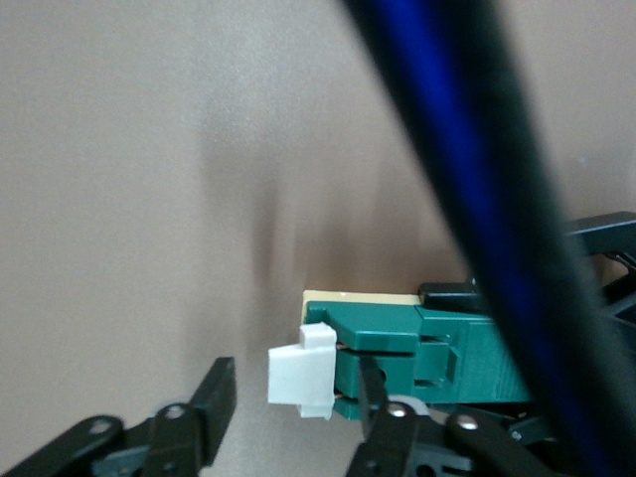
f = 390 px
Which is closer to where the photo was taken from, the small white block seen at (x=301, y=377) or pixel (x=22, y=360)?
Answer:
the small white block seen at (x=301, y=377)
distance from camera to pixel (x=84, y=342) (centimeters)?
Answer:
19.5 centimeters
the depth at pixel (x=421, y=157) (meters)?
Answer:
0.186 meters
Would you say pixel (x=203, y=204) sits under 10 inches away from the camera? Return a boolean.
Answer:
true
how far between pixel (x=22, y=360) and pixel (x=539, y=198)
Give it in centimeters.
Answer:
27.3 centimeters
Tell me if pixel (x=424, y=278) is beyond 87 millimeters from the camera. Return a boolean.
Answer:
true
